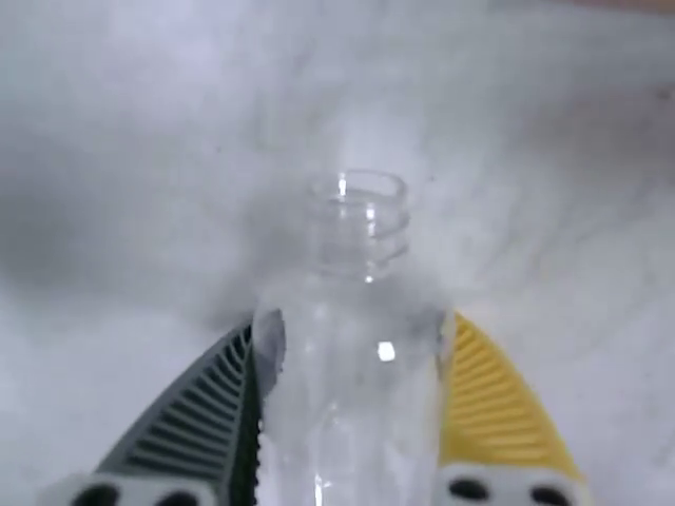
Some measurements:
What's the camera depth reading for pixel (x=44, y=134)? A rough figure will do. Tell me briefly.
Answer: Roughly 4 in.
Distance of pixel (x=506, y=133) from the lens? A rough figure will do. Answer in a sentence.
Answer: I'd say 4 in.
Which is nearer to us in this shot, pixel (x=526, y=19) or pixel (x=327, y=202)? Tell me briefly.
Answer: Pixel (x=526, y=19).
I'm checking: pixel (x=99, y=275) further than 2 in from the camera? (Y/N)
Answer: Y
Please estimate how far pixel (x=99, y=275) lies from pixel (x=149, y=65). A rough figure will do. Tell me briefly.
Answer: approx 2 in
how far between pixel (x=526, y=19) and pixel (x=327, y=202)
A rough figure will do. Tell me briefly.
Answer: About 2 in, straight-line.
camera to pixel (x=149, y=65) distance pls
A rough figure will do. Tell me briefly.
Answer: Roughly 4 in.
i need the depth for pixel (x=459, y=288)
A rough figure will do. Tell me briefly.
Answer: Maybe 5 in.
